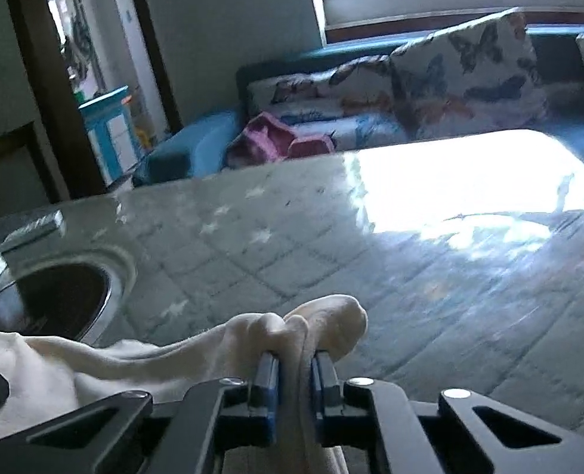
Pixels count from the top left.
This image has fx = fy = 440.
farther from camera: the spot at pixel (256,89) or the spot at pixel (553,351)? The spot at pixel (256,89)
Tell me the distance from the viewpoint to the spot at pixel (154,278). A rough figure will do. About 0.4 m
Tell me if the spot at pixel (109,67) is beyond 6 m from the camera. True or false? False
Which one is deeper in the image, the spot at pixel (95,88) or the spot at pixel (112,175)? The spot at pixel (95,88)
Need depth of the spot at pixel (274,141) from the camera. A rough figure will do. About 1.6 m
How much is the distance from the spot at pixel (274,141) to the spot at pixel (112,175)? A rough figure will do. About 2.1 m
